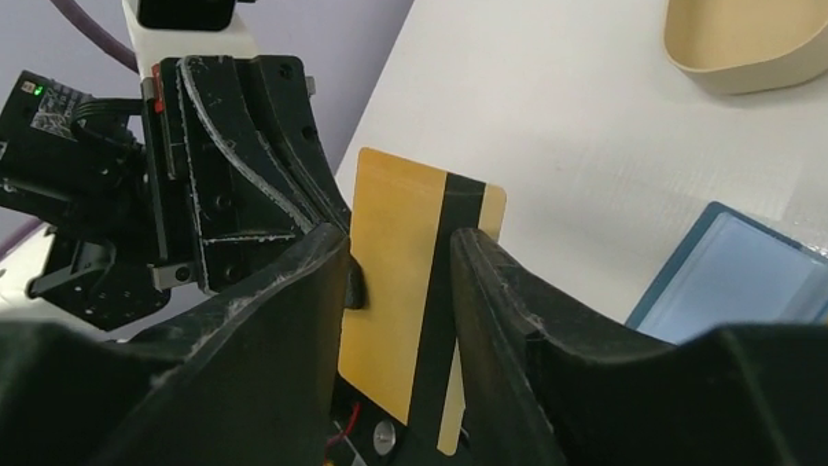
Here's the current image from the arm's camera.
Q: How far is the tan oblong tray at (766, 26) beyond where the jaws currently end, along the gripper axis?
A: 22 cm
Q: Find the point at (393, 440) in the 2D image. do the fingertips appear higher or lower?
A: higher
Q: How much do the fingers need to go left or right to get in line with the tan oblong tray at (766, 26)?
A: 23 cm to the right
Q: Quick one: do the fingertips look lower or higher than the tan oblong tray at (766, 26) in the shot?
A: lower
